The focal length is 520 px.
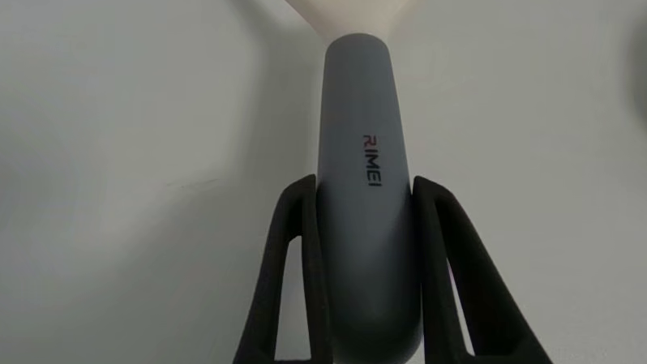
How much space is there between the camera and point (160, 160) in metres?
0.163

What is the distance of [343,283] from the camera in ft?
0.338

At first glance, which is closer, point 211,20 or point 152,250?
point 152,250

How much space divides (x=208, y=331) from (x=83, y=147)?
68 millimetres

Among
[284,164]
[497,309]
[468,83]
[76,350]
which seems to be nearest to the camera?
[497,309]

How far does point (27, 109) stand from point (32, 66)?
0.015 m

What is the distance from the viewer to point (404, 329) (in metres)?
0.099

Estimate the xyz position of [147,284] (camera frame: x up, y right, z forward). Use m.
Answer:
(-0.030, -0.051, 0.150)

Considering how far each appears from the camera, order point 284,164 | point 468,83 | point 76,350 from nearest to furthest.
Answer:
1. point 76,350
2. point 284,164
3. point 468,83

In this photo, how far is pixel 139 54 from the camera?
17.4 cm

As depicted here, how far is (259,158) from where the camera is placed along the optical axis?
0.551ft

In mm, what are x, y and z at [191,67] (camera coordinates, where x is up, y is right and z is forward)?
(37, -43, 175)

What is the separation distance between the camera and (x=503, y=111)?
189 millimetres

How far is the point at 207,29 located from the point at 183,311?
94mm

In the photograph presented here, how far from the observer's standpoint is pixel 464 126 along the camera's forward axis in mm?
184

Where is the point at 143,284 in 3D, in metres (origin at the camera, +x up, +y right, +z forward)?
(-0.030, -0.052, 0.150)

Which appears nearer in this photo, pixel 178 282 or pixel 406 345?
pixel 406 345

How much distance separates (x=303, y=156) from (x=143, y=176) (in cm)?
5.0

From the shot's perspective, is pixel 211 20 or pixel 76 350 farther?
pixel 211 20

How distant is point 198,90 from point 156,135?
0.020 meters

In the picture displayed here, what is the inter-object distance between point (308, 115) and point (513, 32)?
0.089 m

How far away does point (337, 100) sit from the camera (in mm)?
135

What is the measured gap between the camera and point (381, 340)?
0.098 m
